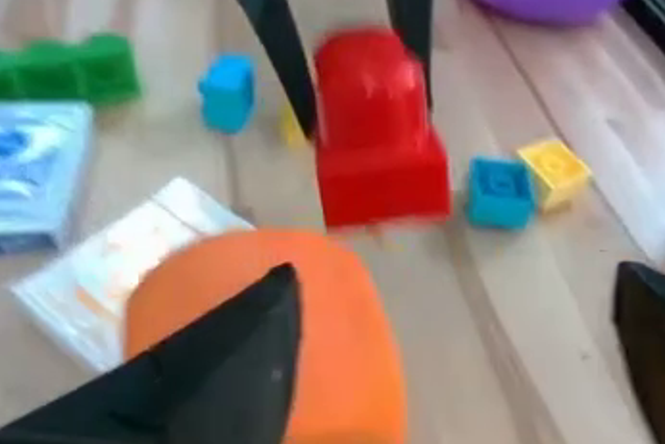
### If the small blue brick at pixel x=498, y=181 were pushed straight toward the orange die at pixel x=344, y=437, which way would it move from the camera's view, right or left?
Left

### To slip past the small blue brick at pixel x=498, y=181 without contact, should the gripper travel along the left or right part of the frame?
Left

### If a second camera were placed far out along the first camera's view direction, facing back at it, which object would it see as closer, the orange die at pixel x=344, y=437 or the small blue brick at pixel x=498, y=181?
The small blue brick

